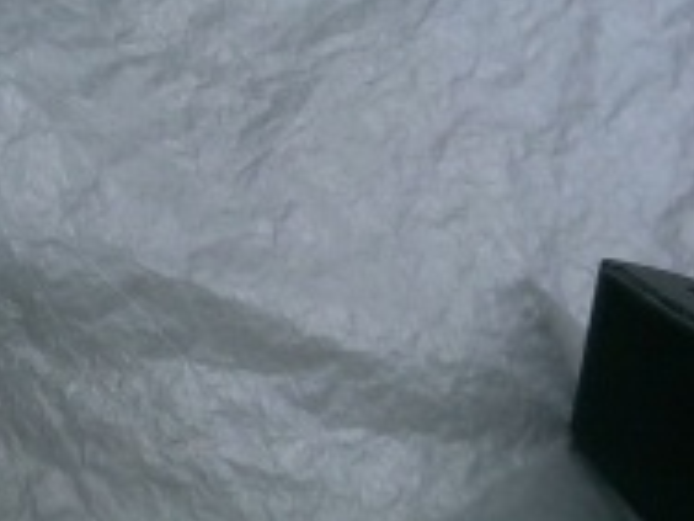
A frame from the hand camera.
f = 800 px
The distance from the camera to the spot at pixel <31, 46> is 5.3 in.
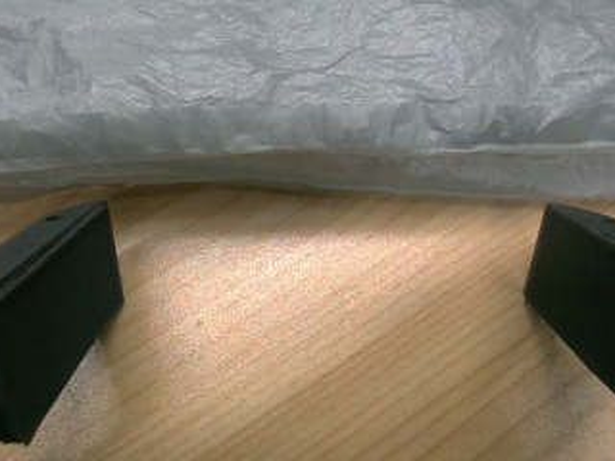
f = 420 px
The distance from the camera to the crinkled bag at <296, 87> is 4.7 in.
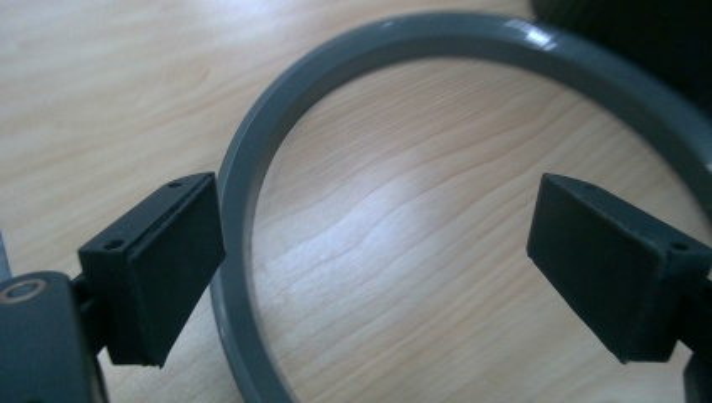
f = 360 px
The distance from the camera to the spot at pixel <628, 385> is 5.8 in.
